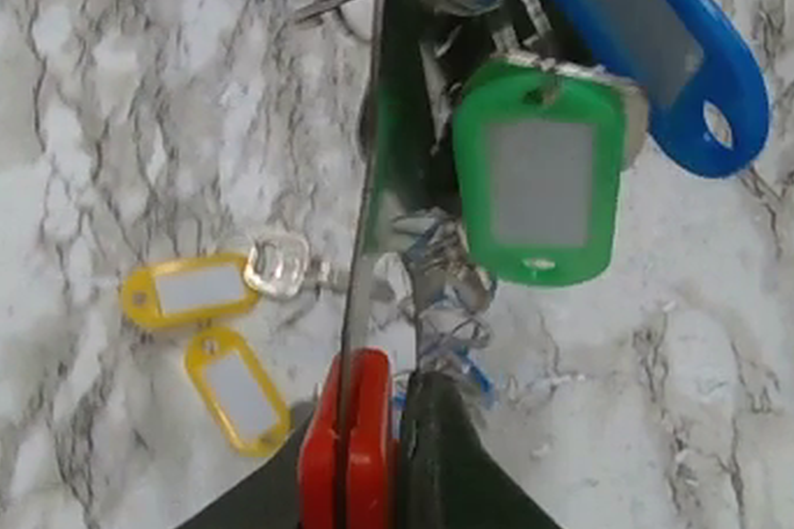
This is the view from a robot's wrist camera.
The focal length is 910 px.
Measure the width of the green-tagged key at x=542, y=138 from the image. Use mm. Roughly is fine. The green-tagged key at x=542, y=138 measures 21 millimetres across.
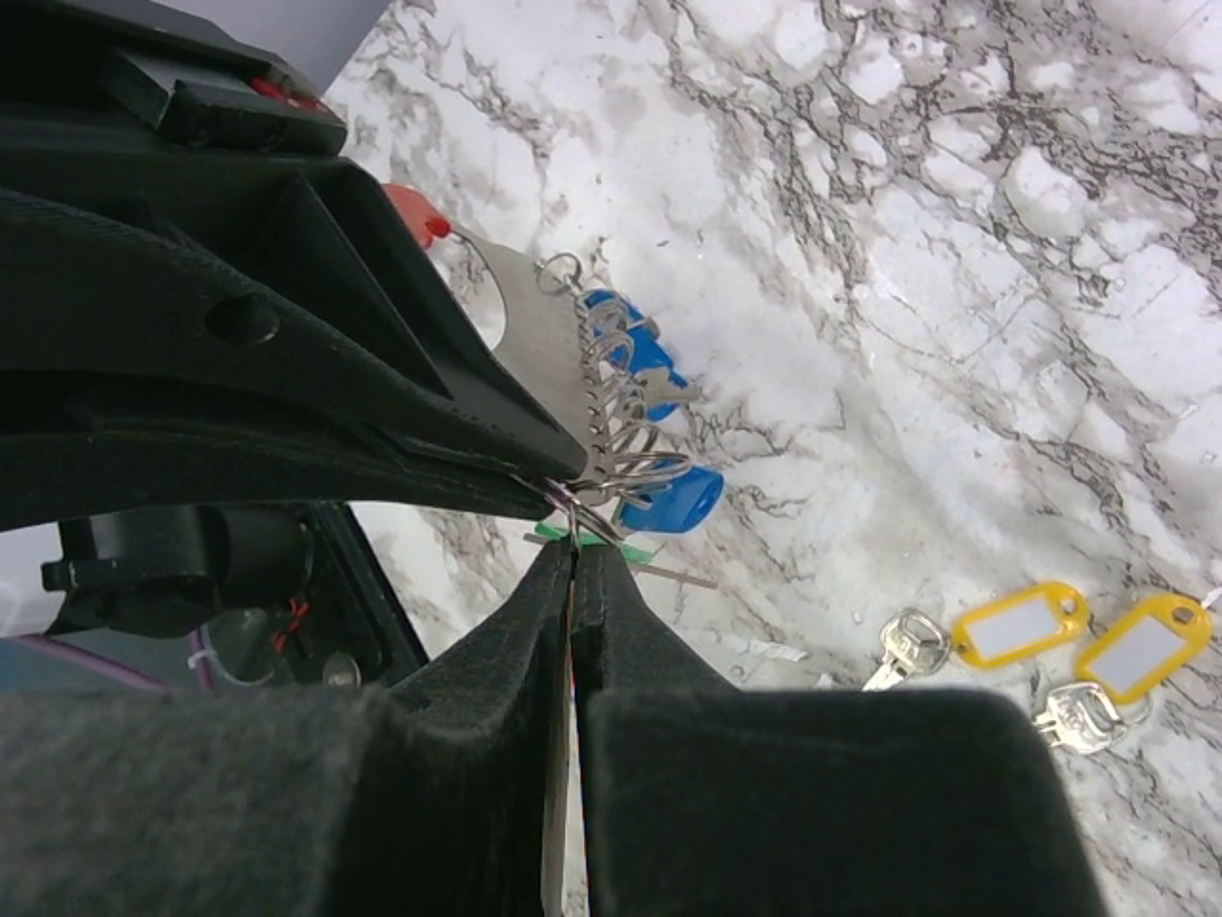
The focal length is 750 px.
Measure the width of the yellow tag at x=1037, y=619 from the image. Use mm. Roughly is fine. The yellow tag at x=1037, y=619 measures 22 millimetres across.
